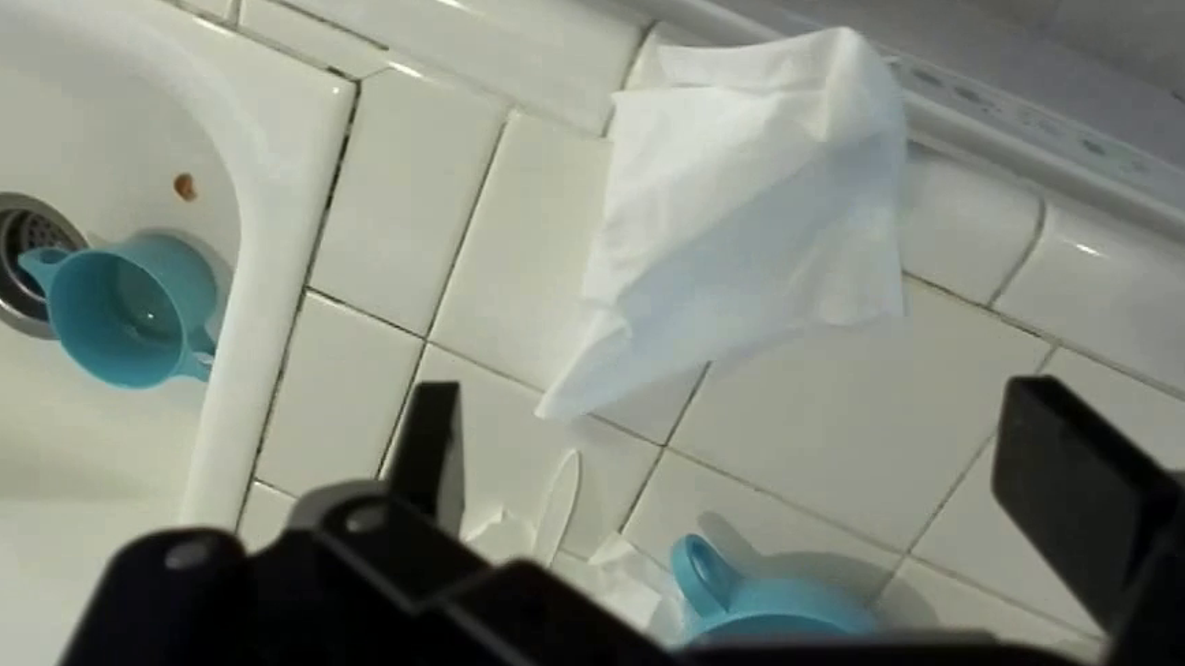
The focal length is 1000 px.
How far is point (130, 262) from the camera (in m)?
0.636
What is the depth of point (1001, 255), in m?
0.359
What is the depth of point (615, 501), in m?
0.441
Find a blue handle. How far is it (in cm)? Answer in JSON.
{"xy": [709, 582], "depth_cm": 39.8}
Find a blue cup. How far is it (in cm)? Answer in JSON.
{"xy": [133, 292], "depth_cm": 67.1}
